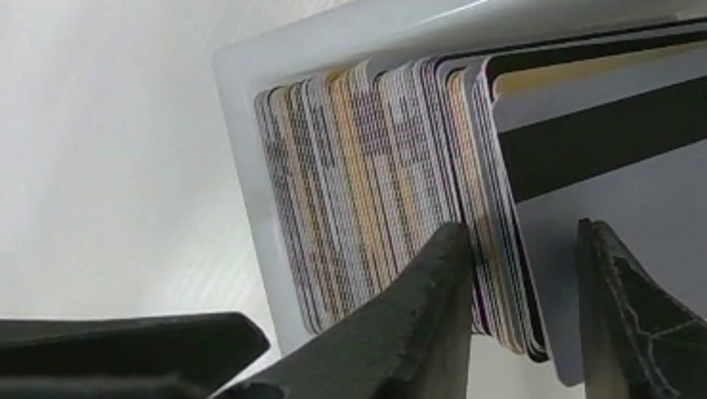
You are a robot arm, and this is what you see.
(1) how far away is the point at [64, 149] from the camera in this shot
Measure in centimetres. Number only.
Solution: 37.0
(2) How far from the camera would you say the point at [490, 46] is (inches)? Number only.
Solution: 6.1
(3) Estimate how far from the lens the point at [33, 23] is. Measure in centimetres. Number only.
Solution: 36.8
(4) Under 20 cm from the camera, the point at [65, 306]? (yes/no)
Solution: no
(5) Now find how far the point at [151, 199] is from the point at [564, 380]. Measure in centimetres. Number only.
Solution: 22.7
